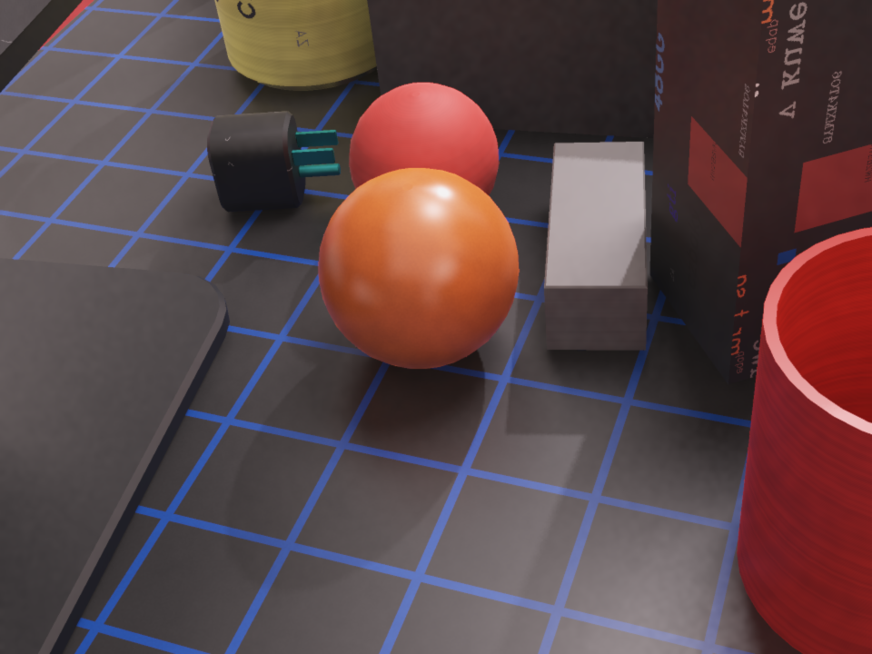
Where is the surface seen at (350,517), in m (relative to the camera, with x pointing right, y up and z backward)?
(-0.026, -0.058, -0.375)

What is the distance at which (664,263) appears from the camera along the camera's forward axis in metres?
0.427

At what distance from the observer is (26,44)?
0.444 meters

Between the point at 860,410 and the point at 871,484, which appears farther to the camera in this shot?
the point at 860,410

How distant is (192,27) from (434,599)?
37.5cm

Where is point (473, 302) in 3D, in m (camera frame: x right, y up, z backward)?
(0.012, 0.008, -0.382)

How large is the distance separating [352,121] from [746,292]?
0.744ft

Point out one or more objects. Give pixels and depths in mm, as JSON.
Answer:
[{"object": "block", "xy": [597, 248], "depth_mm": 414}, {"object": "plug", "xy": [266, 160], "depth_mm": 474}]

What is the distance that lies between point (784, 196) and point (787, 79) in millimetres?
40

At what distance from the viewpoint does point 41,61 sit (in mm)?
609

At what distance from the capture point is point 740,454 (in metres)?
0.379

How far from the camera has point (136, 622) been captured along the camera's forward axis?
0.354 meters

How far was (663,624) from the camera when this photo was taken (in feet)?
1.105

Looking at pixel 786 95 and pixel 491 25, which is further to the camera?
pixel 491 25

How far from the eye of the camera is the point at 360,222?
383mm

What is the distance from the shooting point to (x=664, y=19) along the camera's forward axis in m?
0.370

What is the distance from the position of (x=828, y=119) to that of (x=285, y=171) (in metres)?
0.217

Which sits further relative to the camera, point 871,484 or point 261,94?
point 261,94
